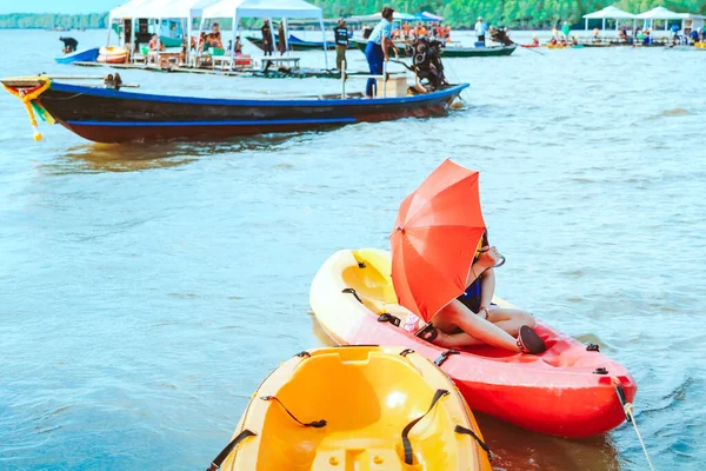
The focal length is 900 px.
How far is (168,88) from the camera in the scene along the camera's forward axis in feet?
83.7

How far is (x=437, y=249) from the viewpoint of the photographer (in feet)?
15.8

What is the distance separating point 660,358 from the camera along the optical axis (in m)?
5.84

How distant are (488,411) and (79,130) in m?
11.4

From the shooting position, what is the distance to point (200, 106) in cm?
1506

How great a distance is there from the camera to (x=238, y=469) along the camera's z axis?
3.53 metres

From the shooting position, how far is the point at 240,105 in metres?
15.5

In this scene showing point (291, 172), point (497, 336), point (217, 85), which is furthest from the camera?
point (217, 85)

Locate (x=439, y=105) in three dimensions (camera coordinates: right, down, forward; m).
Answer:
(1.76, -2.65, 18.42)

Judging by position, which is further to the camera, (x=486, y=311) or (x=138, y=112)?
(x=138, y=112)

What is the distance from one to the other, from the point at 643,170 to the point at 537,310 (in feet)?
22.2

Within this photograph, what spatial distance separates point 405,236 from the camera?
16.1 ft

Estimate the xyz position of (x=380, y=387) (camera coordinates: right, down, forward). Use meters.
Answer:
(0.13, 0.74, 4.40)

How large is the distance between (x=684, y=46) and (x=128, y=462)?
48794mm

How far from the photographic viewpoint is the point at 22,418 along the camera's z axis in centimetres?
509

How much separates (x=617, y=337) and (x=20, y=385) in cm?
394

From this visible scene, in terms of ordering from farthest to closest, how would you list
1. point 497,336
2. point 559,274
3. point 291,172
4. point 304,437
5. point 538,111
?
point 538,111
point 291,172
point 559,274
point 497,336
point 304,437

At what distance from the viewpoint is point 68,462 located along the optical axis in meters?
4.66

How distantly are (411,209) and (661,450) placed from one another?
1.82 metres

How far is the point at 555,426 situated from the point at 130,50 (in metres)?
31.8

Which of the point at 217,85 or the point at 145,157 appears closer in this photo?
the point at 145,157

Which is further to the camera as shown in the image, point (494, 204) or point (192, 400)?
point (494, 204)

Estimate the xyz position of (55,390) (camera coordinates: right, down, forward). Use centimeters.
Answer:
(-180, 94, 548)
